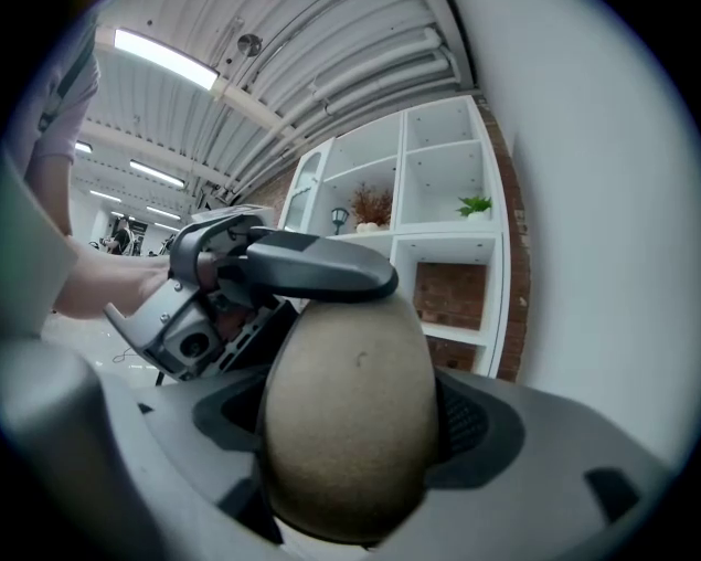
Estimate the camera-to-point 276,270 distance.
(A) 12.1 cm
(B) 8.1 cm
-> (B) 8.1 cm
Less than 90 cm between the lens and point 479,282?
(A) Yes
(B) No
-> (A) Yes
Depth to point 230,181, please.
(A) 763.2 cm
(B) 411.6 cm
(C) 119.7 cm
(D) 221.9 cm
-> (D) 221.9 cm
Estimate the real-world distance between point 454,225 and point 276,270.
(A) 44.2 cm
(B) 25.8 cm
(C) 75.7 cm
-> (A) 44.2 cm
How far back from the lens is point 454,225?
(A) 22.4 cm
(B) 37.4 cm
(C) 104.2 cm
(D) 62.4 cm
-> (B) 37.4 cm
